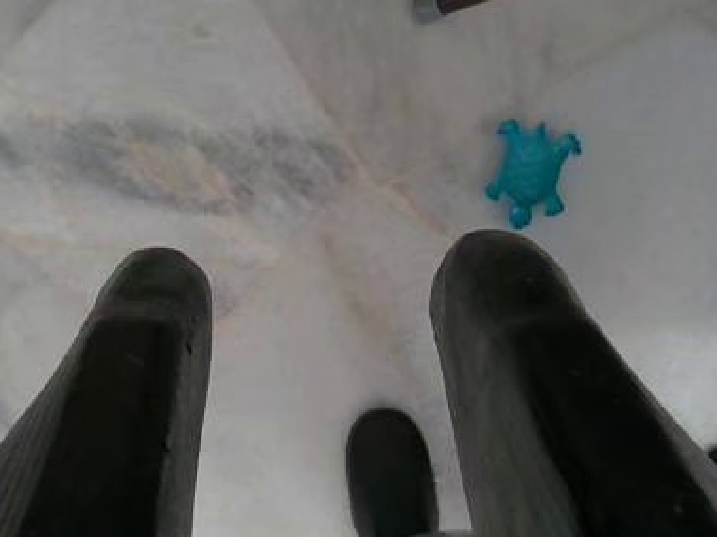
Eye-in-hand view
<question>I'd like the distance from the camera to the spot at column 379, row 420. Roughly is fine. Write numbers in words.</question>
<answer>sixty-seven centimetres</answer>
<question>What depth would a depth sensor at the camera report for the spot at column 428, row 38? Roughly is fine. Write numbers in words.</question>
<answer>seventy centimetres</answer>
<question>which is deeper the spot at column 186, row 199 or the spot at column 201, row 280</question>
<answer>the spot at column 186, row 199</answer>
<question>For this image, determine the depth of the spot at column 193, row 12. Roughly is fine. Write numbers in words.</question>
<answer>seventy centimetres</answer>
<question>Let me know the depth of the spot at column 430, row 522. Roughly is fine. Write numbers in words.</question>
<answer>sixty-three centimetres</answer>
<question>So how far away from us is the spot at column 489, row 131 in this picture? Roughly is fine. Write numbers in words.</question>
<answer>sixty-nine centimetres</answer>
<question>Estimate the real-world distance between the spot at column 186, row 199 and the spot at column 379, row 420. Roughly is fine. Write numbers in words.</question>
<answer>twenty-five centimetres</answer>
